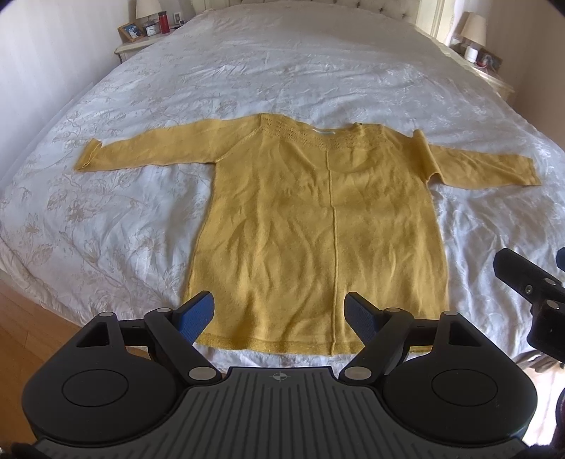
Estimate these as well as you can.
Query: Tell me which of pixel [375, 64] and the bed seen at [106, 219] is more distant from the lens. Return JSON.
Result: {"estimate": "pixel [375, 64]"}
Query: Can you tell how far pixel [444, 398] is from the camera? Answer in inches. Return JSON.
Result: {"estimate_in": 1.8}
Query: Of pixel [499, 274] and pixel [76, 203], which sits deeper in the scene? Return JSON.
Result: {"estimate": "pixel [76, 203]"}
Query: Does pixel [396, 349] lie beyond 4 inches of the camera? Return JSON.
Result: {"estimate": false}
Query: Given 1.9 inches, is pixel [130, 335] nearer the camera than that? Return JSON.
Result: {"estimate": false}
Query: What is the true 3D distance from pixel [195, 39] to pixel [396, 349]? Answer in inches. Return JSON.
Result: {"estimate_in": 53.2}
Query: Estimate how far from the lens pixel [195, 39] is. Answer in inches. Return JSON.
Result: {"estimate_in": 36.5}
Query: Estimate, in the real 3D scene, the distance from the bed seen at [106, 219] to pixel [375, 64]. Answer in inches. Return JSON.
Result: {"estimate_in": 38.9}
